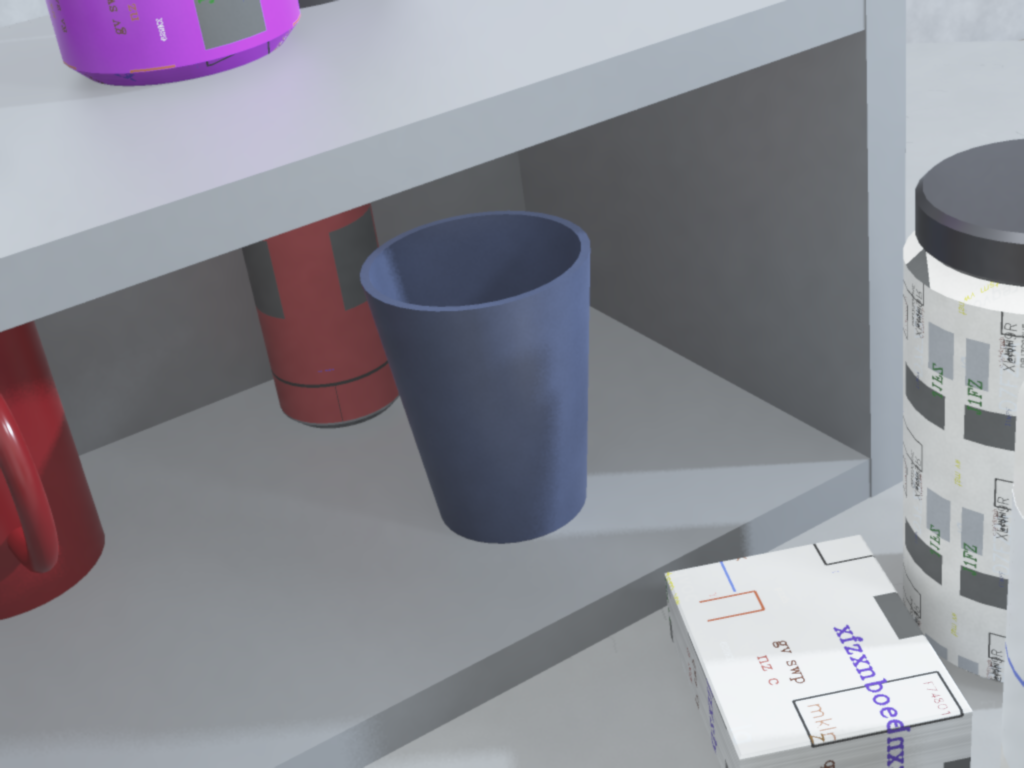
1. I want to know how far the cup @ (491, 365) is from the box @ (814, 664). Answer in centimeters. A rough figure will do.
13
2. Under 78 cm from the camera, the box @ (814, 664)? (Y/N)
Y
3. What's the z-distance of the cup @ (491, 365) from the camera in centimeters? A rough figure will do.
46
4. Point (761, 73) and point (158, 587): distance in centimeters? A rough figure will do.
28
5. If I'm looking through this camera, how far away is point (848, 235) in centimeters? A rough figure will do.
48
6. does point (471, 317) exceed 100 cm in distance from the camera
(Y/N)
N
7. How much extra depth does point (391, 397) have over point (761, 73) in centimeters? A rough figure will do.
10
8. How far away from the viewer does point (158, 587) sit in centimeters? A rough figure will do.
51
